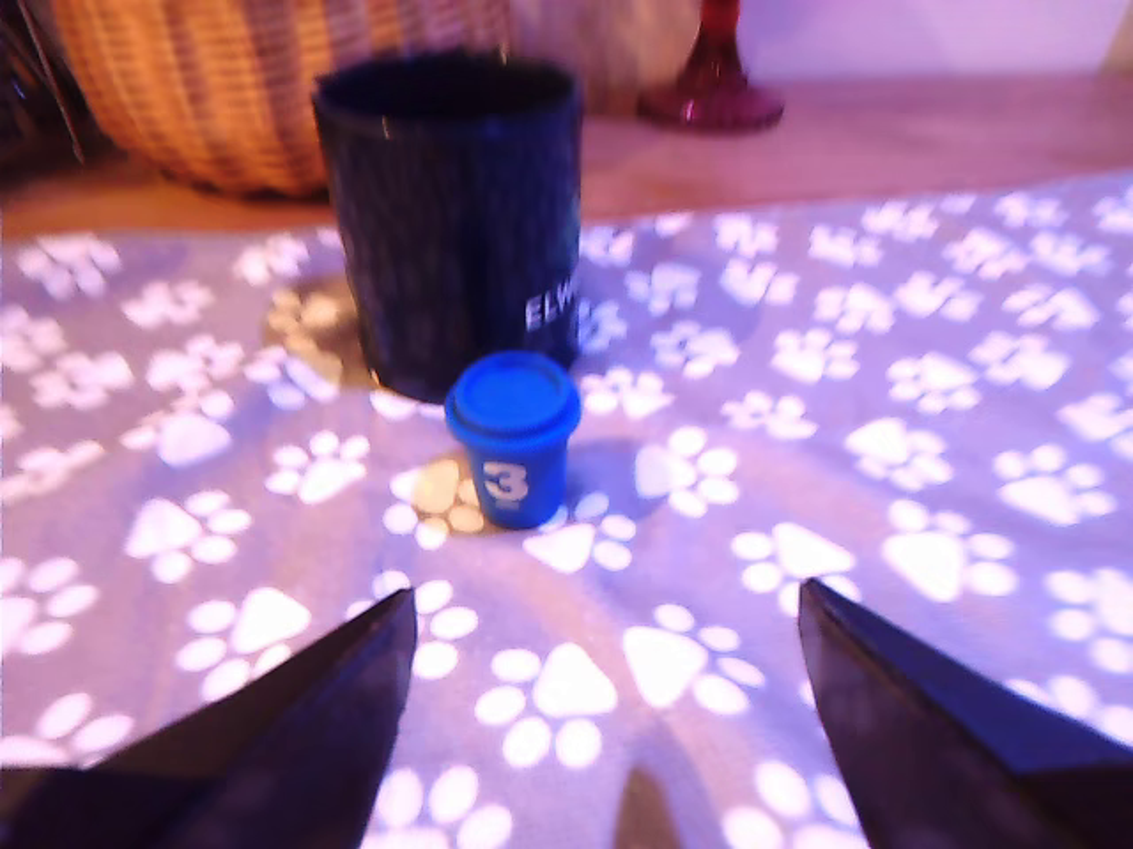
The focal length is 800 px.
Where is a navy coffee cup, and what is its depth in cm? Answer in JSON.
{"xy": [450, 149], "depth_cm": 21.8}
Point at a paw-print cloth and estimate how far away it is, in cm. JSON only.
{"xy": [871, 398], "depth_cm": 27.5}
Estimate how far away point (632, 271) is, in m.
0.343
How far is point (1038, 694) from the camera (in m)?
0.188
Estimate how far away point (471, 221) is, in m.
0.231
